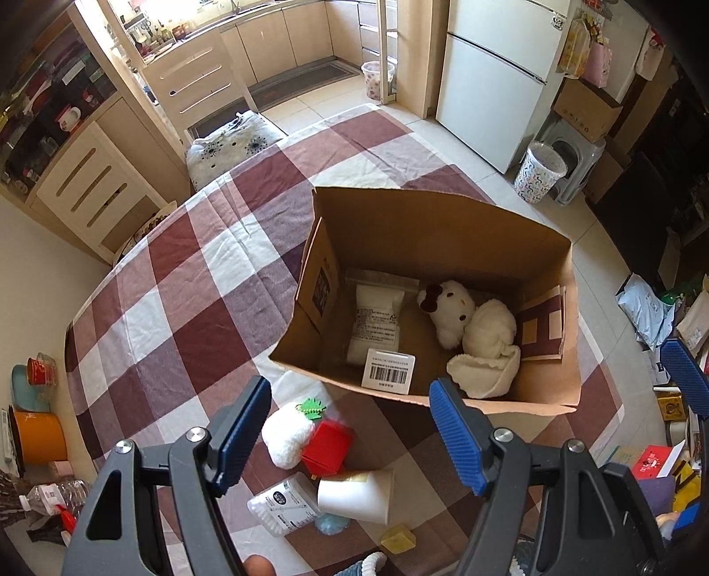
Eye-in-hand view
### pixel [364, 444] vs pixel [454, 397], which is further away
Pixel [364, 444].

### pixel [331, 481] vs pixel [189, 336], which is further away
Pixel [189, 336].

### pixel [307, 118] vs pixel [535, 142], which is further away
Pixel [307, 118].

